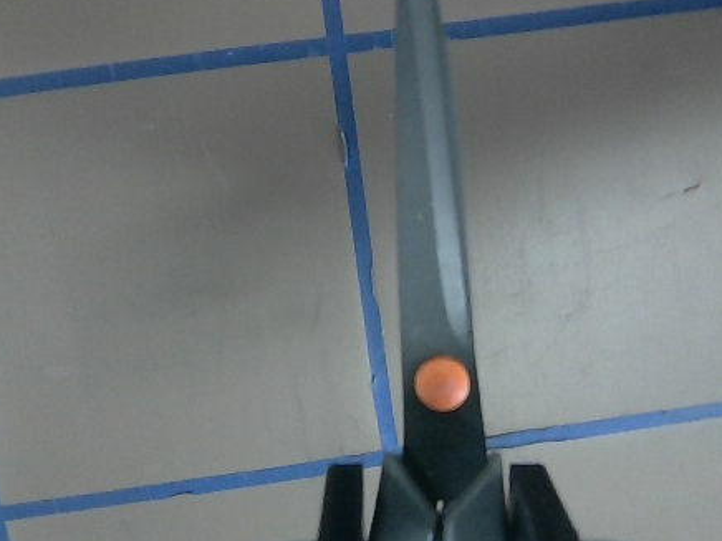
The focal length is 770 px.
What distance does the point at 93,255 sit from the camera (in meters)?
0.434

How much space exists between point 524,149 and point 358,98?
9.8 centimetres

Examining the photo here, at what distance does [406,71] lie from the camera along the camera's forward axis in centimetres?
14.8

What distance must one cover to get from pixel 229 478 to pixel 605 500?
22.9 centimetres

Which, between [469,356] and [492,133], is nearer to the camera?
[469,356]

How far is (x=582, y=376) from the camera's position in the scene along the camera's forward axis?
0.454 metres

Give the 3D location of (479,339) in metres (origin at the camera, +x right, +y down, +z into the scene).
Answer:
(0.070, 0.041, 0.449)

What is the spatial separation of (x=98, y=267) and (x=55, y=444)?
0.354ft

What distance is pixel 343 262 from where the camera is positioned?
440mm

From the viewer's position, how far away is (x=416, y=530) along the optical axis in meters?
0.140

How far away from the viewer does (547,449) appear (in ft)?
1.505

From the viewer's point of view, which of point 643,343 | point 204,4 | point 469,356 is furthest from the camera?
point 643,343

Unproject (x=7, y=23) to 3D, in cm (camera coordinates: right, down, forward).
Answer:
(-18.9, -13.2, 41.7)

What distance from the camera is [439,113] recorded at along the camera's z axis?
0.478 ft

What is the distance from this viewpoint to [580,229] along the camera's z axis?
443mm

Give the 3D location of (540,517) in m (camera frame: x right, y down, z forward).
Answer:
(0.032, 0.044, 0.135)

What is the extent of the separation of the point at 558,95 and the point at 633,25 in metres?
0.056

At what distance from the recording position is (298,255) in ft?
1.438

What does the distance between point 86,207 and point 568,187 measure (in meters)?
0.272

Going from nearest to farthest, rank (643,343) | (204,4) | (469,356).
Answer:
(469,356), (204,4), (643,343)

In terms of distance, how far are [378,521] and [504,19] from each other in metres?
0.349

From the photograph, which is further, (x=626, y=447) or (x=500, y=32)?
(x=626, y=447)
